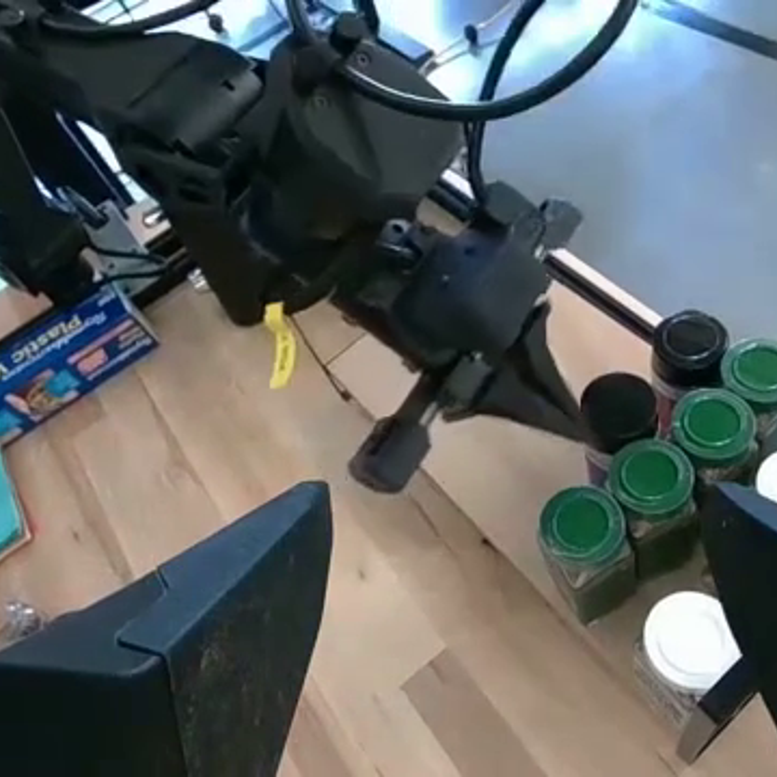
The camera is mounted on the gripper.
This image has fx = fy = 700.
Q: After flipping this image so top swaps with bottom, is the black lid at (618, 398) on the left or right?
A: right
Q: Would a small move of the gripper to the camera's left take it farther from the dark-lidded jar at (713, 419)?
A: yes
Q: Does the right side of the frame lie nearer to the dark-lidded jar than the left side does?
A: yes
